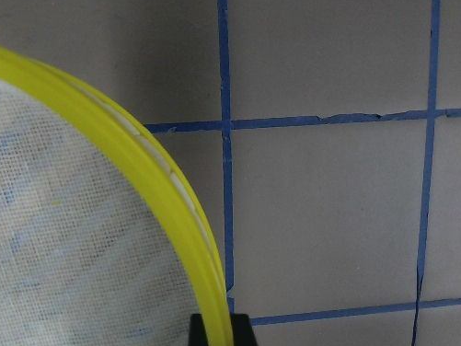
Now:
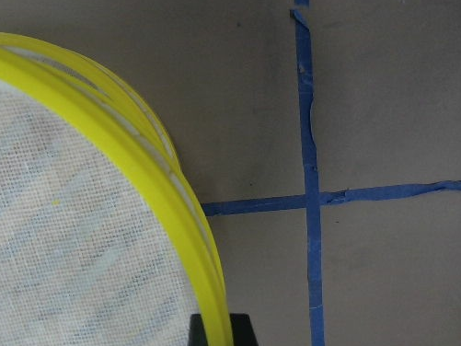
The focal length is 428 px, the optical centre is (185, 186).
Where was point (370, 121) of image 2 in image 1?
hidden
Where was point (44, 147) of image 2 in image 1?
moved
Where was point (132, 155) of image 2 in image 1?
moved
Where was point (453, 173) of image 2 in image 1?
hidden
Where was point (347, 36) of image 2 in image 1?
[16, 23]
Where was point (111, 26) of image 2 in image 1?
out of view
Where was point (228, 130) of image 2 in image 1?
out of view
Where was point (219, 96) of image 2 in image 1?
out of view
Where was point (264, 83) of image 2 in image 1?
out of view
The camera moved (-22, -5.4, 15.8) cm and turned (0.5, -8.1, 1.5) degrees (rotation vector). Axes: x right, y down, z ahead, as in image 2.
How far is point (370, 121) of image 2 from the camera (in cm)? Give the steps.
Same point in image 1: hidden, so can't triangulate
Estimated depth ≈ 30.0 cm
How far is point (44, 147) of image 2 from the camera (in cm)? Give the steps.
Same point in image 1: it moved, so can't triangulate
Estimated depth ≈ 18.3 cm
